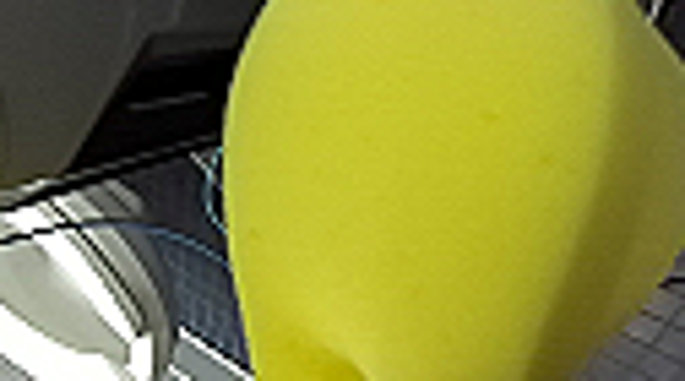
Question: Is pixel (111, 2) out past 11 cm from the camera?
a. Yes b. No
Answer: a

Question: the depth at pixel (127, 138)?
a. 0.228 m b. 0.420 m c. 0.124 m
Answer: a

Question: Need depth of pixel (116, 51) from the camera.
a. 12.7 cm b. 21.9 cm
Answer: b

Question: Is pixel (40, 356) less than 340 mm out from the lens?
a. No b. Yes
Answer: a

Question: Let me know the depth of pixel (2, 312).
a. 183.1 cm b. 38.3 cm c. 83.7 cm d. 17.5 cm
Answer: c

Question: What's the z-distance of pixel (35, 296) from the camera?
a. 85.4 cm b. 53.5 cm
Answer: a

